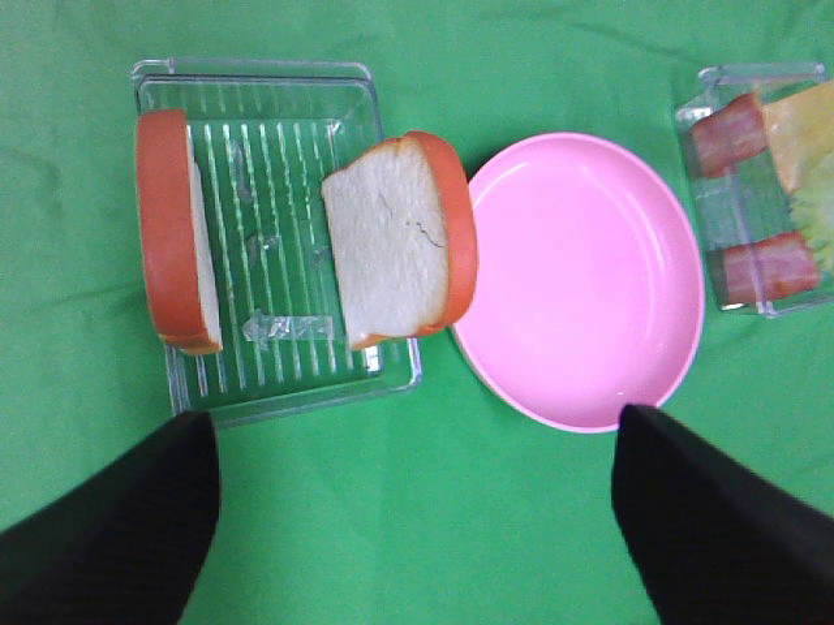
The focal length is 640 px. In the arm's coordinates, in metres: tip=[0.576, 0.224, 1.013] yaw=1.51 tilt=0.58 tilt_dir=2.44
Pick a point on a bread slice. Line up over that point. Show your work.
Bread slice: at (400, 220)
Spot straight below the gripper: (229, 377)
Error right in the image ~ 0.068 m
Error up in the image ~ 0.083 m
Image right, in the arm's axes = (cos(yaw), sin(yaw)) = (cos(1.51), sin(1.51)) = (0.061, 0.998)
Image up, in the arm's axes = (-sin(yaw), cos(yaw)) = (-0.998, 0.061)
Move = error right * image right + error up * image up = 0.068 * (0.061, 0.998) + 0.083 * (-0.998, 0.061) = (-0.079, 0.073) m
Target = tip + move = (0.576, 0.224) + (-0.079, 0.073) = (0.497, 0.297) m
Length of the move = sqrt((-0.079)**2 + 0.073**2) = 0.108 m
Already lined up (within 0.02 m)? 0.108 >= 0.02, so no
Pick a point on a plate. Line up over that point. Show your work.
Plate: at (583, 319)
Spot straight below the gripper: (229, 377)
Error right in the image ~ 0.245 m
Error up in the image ~ 0.041 m
Image right, in the arm's axes = (cos(yaw), sin(yaw)) = (cos(1.51), sin(1.51)) = (0.061, 0.998)
Image up, in the arm's axes = (-sin(yaw), cos(yaw)) = (-0.998, 0.061)
Move = error right * image right + error up * image up = 0.245 * (0.061, 0.998) + 0.041 * (-0.998, 0.061) = (-0.026, 0.247) m
Target = tip + move = (0.576, 0.224) + (-0.026, 0.247) = (0.550, 0.471) m
Length of the move = sqrt((-0.026)**2 + 0.247**2) = 0.248 m
Already lined up (within 0.02 m)? 0.248 >= 0.02, so no
